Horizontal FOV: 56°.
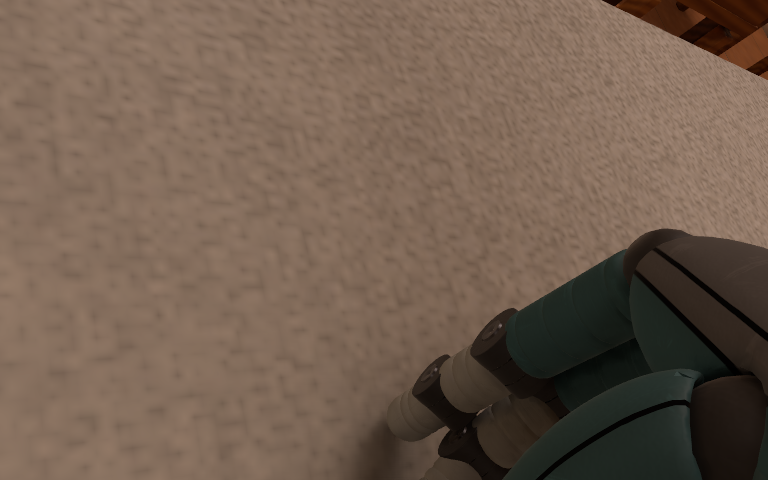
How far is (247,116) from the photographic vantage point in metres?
0.193

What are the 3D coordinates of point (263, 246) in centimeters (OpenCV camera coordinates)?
(-3.0, 0.2, 17.6)

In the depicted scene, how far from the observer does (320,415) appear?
164 mm

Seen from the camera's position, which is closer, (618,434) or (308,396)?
(618,434)

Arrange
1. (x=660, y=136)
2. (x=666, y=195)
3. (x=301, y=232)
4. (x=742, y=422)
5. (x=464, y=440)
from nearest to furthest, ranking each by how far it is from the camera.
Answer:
(x=742, y=422), (x=464, y=440), (x=301, y=232), (x=666, y=195), (x=660, y=136)

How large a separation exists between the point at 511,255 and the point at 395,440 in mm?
88

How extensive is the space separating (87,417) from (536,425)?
8.9cm

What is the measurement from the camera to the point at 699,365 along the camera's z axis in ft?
0.270

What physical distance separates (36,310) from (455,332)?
112 mm

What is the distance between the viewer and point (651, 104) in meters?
0.380

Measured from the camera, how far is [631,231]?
30.0 centimetres

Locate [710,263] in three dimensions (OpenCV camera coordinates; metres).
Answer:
(0.043, 0.003, 0.094)

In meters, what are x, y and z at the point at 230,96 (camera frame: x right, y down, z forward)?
(-0.041, -0.039, 0.192)

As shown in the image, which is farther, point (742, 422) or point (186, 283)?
point (186, 283)

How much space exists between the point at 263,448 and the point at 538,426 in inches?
2.29

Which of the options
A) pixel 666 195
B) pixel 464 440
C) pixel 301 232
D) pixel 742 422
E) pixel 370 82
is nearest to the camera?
pixel 742 422

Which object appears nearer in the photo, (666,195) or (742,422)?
(742,422)

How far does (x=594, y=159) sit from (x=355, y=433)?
0.190 metres

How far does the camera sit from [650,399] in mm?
75

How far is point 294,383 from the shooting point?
0.164 meters

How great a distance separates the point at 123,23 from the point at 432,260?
0.106 metres

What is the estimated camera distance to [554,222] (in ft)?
0.871

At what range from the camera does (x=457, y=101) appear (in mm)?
262
